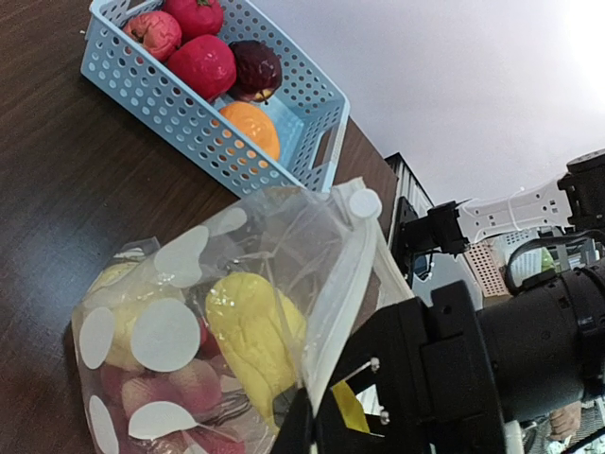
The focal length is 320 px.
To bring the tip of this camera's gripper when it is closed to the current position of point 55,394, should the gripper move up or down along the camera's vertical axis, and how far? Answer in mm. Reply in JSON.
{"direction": "down", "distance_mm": 63}

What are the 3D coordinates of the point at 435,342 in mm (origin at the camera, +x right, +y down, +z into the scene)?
(41, 35, 96)

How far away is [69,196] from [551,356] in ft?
1.06

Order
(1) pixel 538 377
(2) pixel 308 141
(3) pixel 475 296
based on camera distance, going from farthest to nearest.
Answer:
(3) pixel 475 296 → (2) pixel 308 141 → (1) pixel 538 377

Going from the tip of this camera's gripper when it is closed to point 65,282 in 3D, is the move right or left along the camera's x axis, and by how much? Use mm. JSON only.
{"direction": "left", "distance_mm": 189}

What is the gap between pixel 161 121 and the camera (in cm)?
26.7

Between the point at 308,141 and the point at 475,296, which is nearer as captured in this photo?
the point at 308,141

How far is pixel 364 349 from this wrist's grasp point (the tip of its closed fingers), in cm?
3.1

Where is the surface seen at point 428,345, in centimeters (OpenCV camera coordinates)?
(3.9, 3.6, 9.7)

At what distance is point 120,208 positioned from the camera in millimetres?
244

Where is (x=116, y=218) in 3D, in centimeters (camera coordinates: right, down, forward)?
(-16.6, -1.5, 23.9)

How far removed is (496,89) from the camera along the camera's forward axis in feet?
1.70

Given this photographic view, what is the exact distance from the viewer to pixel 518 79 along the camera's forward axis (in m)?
0.48

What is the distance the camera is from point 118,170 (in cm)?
24.9

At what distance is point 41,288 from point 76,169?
0.10 m

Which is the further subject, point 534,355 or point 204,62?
point 204,62

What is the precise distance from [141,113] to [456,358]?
1.033 feet

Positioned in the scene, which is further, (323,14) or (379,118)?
(379,118)

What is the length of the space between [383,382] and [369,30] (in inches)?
23.40

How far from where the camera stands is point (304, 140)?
0.42 meters

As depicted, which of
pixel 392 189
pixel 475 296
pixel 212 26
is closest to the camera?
pixel 212 26

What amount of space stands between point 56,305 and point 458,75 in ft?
2.28

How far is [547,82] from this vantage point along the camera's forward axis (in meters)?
0.46

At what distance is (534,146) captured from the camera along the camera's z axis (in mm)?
578

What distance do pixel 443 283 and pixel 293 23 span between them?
64.8cm

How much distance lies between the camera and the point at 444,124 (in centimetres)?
61.4

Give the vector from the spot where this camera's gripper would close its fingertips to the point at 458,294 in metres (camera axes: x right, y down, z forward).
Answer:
(0.049, -0.034, 0.004)
